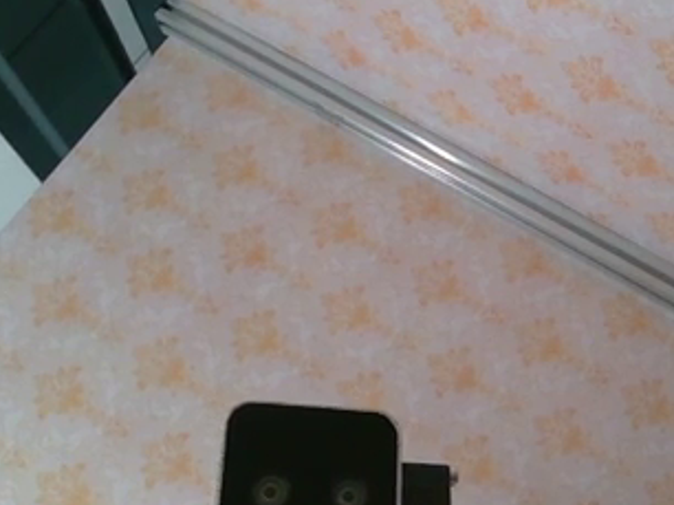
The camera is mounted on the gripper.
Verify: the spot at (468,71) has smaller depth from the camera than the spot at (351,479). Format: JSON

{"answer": false}

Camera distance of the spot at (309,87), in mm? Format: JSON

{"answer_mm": 951}

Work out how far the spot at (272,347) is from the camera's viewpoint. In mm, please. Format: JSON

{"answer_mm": 862}

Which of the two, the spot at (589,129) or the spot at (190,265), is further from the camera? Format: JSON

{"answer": "spot at (190,265)"}

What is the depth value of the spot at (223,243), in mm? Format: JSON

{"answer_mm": 910}

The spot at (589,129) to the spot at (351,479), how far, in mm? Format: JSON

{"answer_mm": 609}

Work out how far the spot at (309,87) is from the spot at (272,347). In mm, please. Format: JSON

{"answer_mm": 285}

